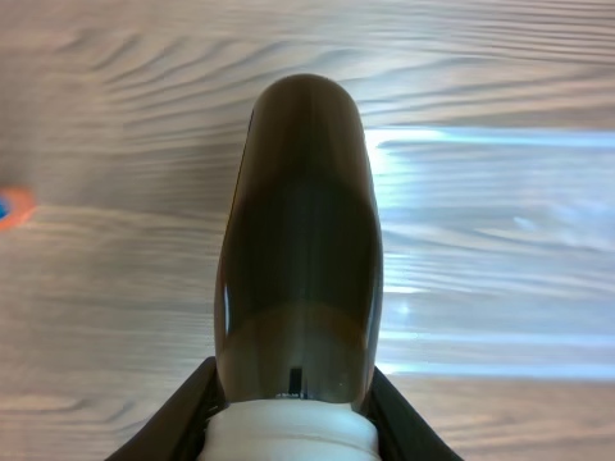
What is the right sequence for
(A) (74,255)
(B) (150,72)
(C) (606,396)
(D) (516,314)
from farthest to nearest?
(C) (606,396)
(D) (516,314)
(A) (74,255)
(B) (150,72)

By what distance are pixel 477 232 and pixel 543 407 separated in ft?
0.55

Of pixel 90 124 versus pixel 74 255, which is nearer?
pixel 90 124

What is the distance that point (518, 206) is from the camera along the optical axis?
0.31 m

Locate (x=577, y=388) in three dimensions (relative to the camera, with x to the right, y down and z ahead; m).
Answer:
(0.224, 0.131, 0.353)

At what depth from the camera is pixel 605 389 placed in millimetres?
354

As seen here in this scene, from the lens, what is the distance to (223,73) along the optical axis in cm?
28.0

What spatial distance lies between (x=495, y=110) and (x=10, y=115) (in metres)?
0.34

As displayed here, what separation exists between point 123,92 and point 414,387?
0.32 metres

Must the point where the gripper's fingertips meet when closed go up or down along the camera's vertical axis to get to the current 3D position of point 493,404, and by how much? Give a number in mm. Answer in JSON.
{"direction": "down", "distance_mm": 111}

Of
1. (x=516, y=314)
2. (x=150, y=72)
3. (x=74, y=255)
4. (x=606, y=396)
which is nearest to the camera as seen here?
(x=150, y=72)

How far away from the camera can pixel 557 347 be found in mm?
343

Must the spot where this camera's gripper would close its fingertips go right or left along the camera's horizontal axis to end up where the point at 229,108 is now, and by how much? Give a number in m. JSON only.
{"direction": "left", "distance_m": 0.048}

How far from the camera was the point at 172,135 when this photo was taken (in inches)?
11.30

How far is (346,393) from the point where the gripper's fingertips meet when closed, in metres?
0.03

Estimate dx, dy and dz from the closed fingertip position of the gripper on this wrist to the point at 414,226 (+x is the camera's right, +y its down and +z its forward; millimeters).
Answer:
(84, -37, 217)

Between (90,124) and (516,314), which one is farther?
(516,314)

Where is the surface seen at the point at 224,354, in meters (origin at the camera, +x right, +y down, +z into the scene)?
(-0.016, 0.023, 0.077)

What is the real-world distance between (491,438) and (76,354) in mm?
353

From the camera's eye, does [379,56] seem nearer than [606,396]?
Yes

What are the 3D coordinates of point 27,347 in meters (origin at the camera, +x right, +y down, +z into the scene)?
(-0.223, 0.093, 0.318)

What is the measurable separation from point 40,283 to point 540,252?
0.38 m

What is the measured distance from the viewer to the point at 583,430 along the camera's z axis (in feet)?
1.19

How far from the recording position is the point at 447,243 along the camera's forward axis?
31.7cm

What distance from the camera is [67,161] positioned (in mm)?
287

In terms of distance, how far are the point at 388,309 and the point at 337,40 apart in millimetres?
199

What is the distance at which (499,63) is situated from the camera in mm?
289
